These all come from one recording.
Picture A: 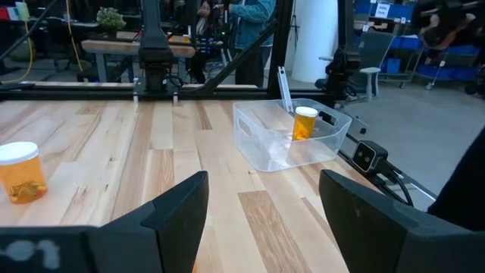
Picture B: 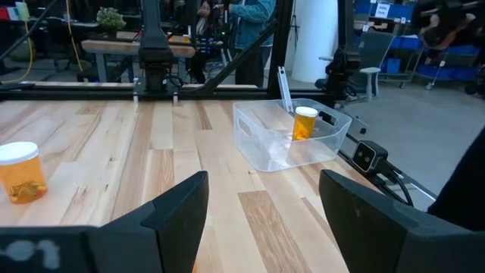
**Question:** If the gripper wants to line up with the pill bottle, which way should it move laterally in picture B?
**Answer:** left

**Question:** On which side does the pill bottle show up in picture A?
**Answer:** left

